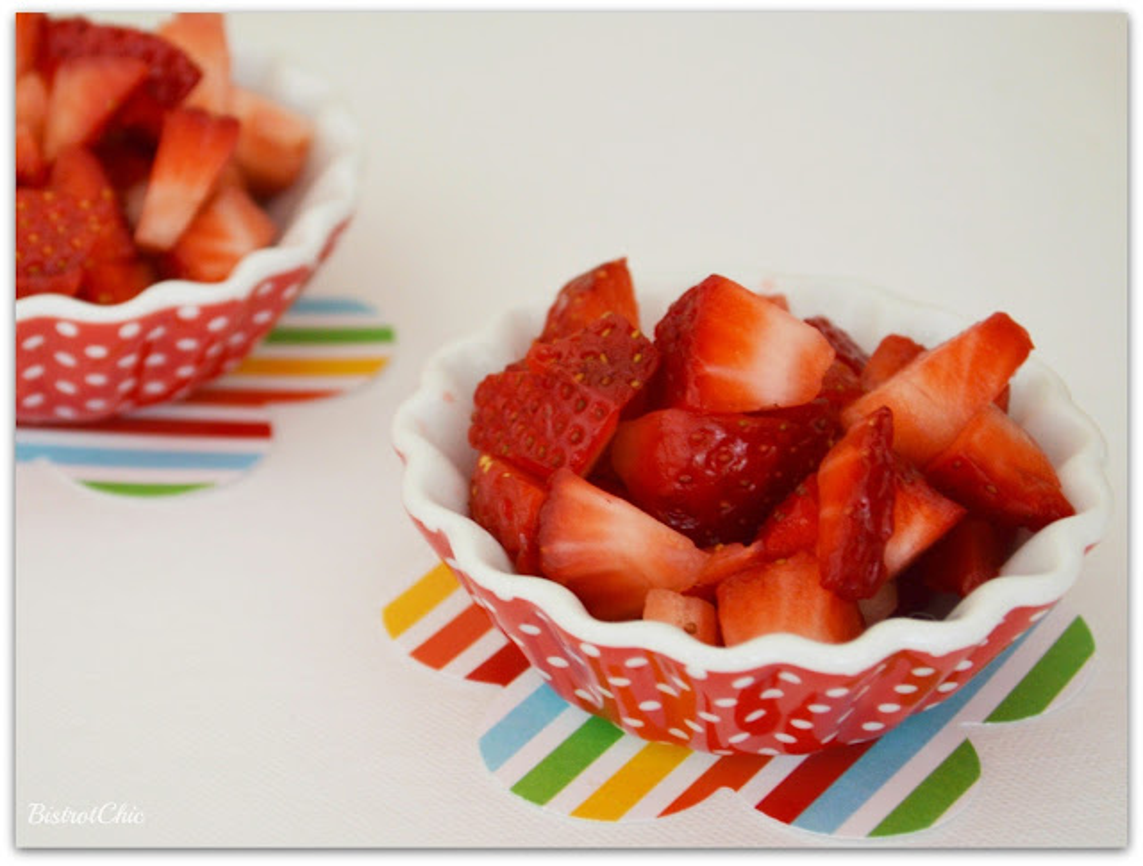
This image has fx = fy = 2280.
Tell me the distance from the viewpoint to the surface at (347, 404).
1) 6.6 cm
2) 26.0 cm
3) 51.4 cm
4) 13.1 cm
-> 3
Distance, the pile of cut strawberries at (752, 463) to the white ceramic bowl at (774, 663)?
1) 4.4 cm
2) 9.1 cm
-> 1
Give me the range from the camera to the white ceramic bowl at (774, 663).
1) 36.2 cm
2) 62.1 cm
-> 1
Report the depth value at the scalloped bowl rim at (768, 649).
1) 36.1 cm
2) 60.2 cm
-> 1
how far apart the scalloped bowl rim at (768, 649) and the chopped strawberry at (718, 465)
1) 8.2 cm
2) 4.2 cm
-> 2
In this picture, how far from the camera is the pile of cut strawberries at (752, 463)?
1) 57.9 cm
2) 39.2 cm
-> 2
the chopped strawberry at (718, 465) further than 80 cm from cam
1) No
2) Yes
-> 1
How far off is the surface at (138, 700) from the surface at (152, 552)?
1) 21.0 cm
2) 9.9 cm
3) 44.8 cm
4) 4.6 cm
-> 4
